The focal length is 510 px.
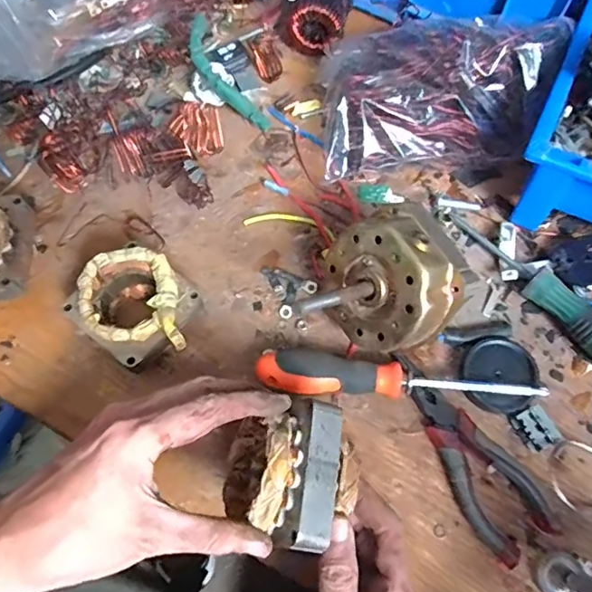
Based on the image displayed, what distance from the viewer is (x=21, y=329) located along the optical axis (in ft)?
1.328

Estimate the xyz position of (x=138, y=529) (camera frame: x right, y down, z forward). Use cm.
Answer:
(-8.0, 11.9, 26.4)

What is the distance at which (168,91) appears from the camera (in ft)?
1.620

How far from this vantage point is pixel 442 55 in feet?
1.399

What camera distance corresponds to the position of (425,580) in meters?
0.329

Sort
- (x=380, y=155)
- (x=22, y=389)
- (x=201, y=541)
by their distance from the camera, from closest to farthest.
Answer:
(x=201, y=541)
(x=22, y=389)
(x=380, y=155)

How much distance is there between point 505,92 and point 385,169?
11.7 cm

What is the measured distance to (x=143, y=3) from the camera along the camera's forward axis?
482 millimetres

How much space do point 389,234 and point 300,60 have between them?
0.948 ft

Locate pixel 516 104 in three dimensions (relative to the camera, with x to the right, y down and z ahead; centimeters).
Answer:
(18.7, -16.2, 43.5)

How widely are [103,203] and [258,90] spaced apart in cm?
17.8

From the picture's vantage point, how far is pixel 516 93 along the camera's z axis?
0.432 m

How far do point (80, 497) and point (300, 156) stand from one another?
12.89 inches

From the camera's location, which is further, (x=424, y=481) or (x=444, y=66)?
(x=444, y=66)

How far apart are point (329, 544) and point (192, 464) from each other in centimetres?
12.4

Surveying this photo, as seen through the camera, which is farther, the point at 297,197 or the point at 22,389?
the point at 297,197

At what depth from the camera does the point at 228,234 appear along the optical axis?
0.436 meters

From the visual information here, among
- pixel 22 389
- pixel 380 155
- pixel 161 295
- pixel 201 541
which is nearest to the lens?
pixel 201 541

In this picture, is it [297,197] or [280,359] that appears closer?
[280,359]

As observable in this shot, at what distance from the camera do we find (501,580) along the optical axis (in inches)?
13.17

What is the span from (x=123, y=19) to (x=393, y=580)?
506 millimetres

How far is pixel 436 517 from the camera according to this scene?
34.7cm

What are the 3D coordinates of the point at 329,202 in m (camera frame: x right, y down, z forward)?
(0.030, -0.082, 0.449)
